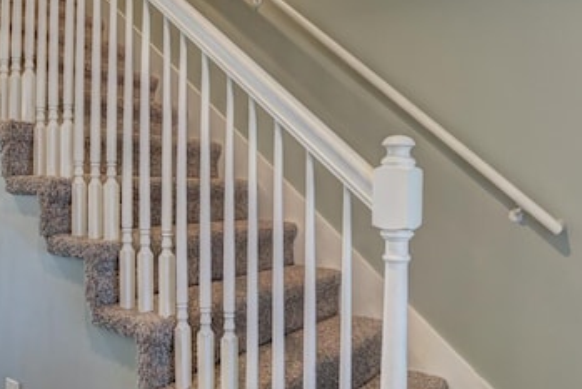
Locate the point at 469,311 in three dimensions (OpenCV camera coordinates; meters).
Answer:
(0.67, 0.43, 1.92)

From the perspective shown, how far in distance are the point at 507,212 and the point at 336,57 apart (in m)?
0.94

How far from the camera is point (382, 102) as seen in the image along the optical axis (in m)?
2.11

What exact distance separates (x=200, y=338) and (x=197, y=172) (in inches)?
44.4

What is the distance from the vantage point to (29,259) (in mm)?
1954

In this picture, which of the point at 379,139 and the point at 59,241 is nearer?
the point at 59,241

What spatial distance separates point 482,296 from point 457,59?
0.87 m

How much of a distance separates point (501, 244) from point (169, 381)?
46.9 inches

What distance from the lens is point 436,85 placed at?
6.51 feet

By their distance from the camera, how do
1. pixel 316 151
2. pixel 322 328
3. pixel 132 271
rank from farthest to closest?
1. pixel 322 328
2. pixel 132 271
3. pixel 316 151

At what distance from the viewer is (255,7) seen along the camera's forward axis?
2.47 metres

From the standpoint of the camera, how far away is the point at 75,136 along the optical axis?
1.82 meters

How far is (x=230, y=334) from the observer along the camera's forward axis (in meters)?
1.38

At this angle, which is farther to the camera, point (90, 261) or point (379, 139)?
point (379, 139)

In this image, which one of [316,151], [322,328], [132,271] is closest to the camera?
[316,151]

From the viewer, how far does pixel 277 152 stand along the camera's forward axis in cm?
127

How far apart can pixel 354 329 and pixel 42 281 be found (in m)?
1.11

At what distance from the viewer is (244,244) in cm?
203

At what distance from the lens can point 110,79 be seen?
1.70 meters

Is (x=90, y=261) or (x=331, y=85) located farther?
(x=331, y=85)

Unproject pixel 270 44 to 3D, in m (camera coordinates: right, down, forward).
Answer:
(-0.08, -0.67, 2.43)

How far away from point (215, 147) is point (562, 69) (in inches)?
60.6

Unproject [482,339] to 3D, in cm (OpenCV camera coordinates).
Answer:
(70, 53, 188)
